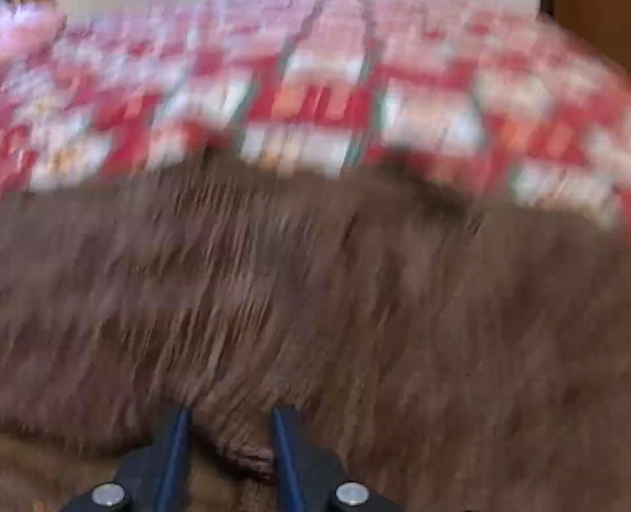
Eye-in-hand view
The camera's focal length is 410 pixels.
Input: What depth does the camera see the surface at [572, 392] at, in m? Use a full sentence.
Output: The z-distance from the camera to the surface at [572, 392] is 0.122 metres.
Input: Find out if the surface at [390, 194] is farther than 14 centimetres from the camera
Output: yes
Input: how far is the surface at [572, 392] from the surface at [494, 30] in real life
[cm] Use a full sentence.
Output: A string stretched from the surface at [494, 30] to the surface at [572, 392] would measure 65.5 centimetres.
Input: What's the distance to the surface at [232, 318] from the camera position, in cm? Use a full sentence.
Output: The surface at [232, 318] has a depth from the camera of 14.9 centimetres.
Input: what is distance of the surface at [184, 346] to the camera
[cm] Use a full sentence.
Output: In this image, the depth of the surface at [184, 346] is roughly 14.0 centimetres.
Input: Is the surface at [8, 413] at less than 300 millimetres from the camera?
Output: yes
